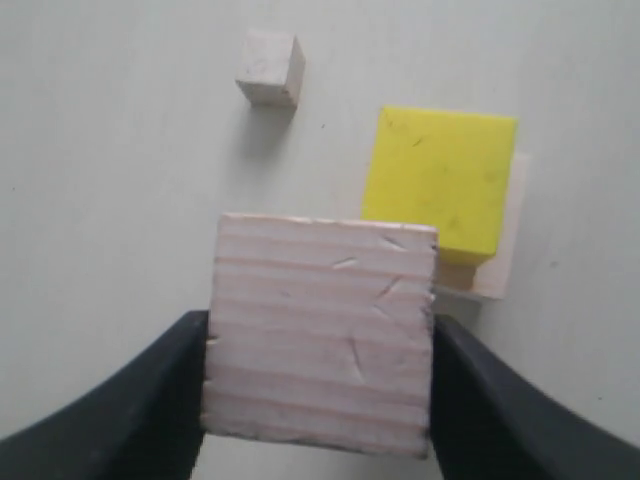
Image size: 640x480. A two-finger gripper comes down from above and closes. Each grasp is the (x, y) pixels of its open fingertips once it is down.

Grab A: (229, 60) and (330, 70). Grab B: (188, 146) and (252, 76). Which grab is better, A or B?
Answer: A

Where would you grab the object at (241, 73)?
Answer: [[245, 113], [308, 41]]

